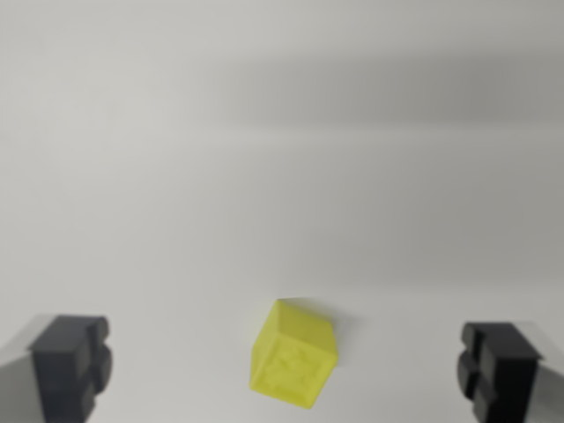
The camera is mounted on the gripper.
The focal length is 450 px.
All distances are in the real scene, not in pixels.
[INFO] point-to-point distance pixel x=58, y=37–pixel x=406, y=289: 34.0 centimetres.
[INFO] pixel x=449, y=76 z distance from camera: 34.0 centimetres.
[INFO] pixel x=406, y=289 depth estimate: 39.4 centimetres.
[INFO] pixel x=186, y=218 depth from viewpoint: 36.9 centimetres.
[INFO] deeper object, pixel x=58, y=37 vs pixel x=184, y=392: Pixel x=184, y=392.
